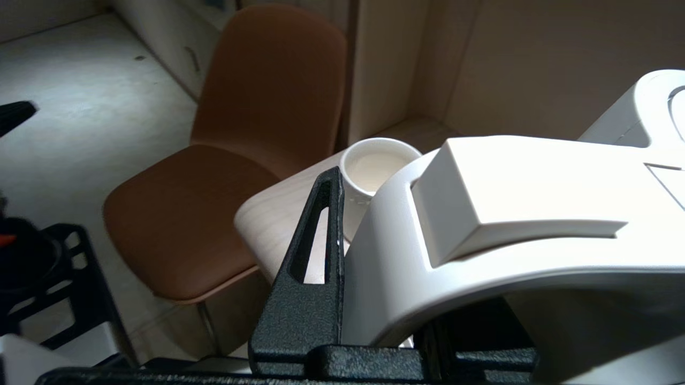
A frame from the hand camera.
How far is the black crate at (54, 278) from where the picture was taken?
Its depth is about 19.8 in.
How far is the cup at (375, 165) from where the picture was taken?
Its depth is about 16.6 in.
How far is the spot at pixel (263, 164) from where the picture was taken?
Its depth is about 35.7 in.
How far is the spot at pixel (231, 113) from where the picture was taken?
Its depth is about 35.6 in.
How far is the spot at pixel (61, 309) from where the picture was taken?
Its depth is about 19.3 in.
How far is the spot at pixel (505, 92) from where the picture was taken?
Its depth is about 20.4 in.
